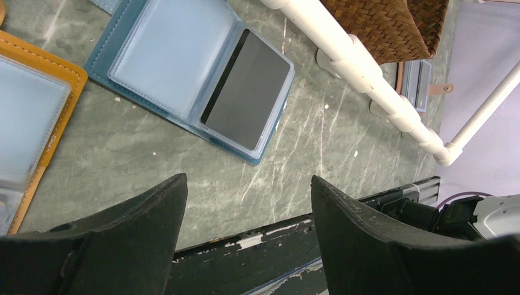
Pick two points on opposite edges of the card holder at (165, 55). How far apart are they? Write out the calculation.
Actual size ≈ 14.5 cm
Edge pixels: (114, 15), (283, 106)
Size in the image = √((283 − 114)² + (106 − 15)²) = 192 px
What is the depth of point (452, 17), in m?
0.617
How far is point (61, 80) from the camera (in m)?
0.133
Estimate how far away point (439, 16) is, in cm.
33.7
